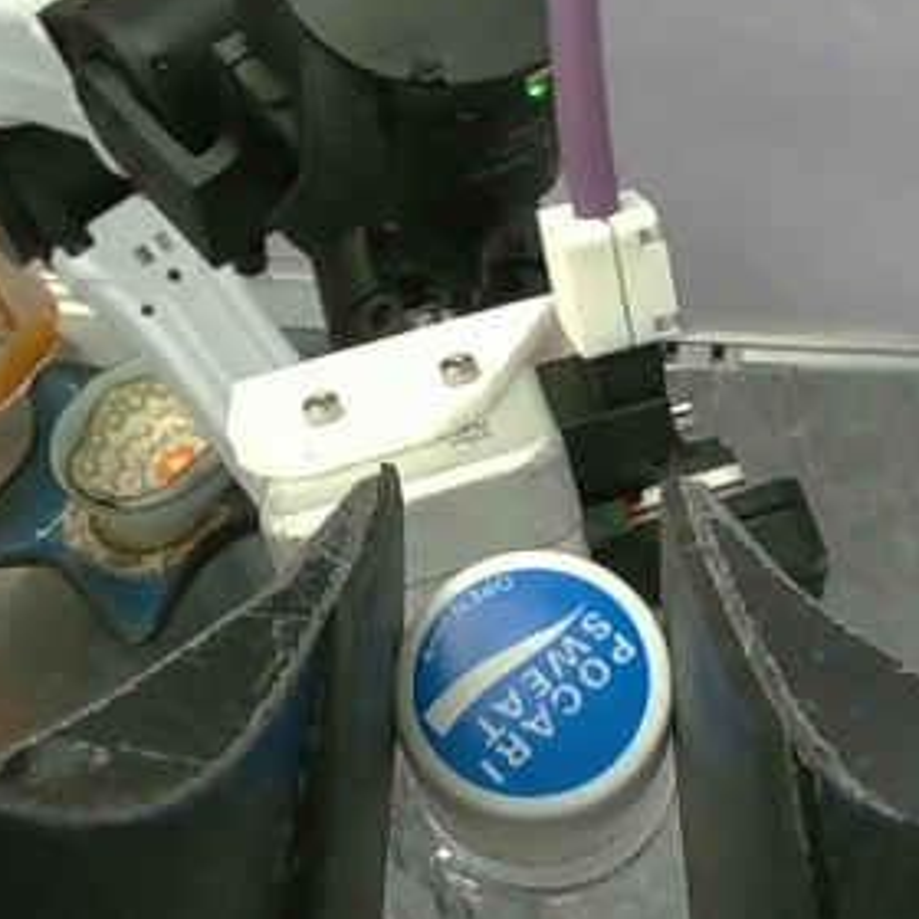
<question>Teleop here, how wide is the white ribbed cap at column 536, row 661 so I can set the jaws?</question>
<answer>about 1.7cm</answer>
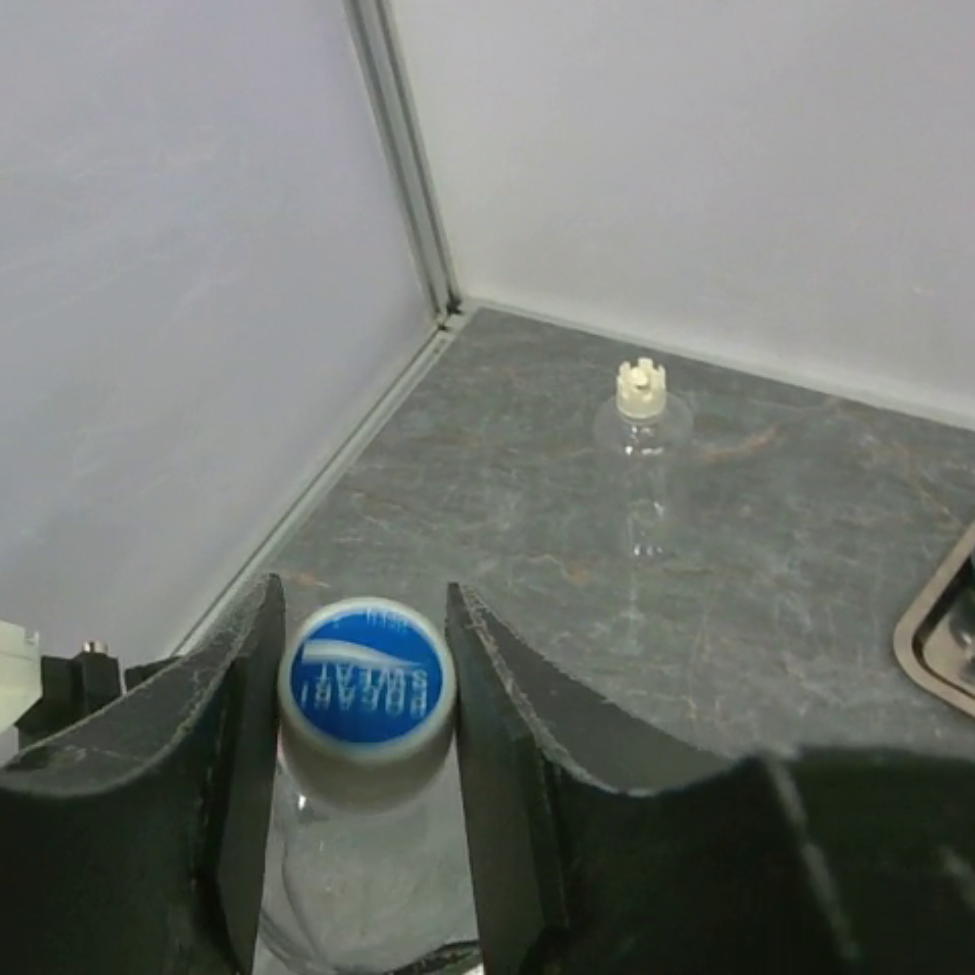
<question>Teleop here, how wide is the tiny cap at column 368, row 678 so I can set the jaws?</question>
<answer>about 2.6cm</answer>
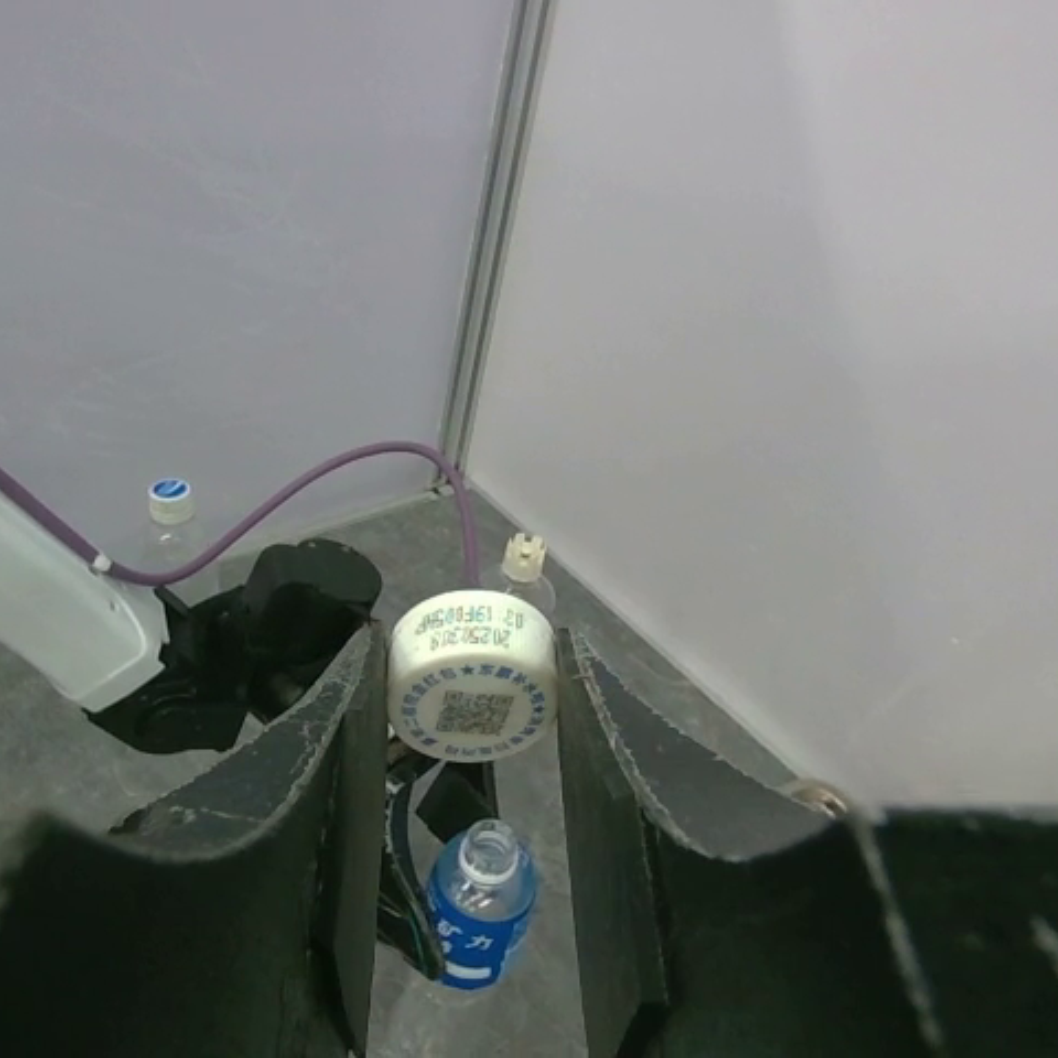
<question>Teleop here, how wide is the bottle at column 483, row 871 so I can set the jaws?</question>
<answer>about 5.5cm</answer>
